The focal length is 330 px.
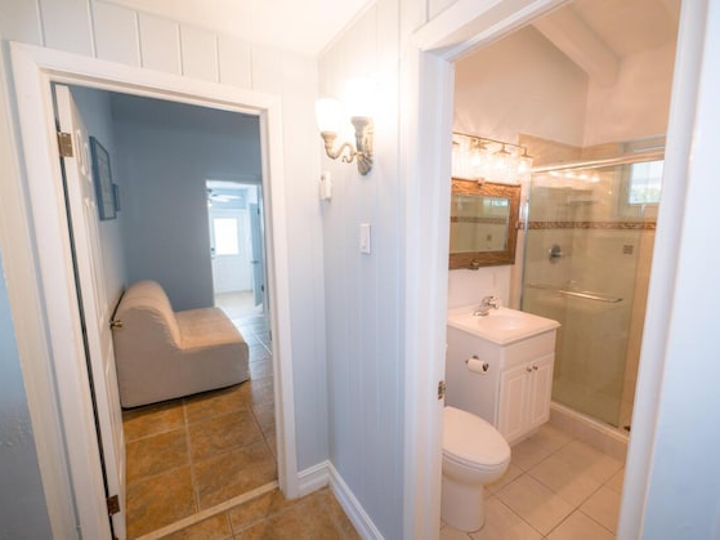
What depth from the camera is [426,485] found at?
1234 millimetres

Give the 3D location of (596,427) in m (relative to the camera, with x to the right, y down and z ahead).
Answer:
(1.62, 1.07, 2.15)

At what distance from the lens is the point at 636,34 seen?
6.86ft

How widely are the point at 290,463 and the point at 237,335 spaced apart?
156cm

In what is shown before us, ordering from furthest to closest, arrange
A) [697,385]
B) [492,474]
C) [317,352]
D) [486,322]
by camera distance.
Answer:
[486,322] > [317,352] > [492,474] > [697,385]

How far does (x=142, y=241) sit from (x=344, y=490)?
3.88 meters

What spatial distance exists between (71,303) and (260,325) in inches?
150

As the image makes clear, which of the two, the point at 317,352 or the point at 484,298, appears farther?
the point at 484,298

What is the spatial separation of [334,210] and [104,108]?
9.86 feet

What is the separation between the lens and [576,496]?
5.76 feet

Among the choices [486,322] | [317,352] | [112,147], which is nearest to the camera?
[317,352]

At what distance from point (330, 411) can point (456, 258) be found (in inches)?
48.1

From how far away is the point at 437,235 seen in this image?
110cm

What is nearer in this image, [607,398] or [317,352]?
[317,352]

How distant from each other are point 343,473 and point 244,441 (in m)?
0.92

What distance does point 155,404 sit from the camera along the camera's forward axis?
2814 mm

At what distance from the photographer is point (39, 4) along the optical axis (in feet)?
3.73

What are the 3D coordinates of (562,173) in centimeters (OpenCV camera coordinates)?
(148, -71, 232)

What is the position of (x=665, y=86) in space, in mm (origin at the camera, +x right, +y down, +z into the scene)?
(2095, -1253, 2142)

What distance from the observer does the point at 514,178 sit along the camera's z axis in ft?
7.59

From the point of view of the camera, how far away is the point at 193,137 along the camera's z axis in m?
4.31

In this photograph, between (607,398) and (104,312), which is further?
(607,398)

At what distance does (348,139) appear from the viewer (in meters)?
1.34
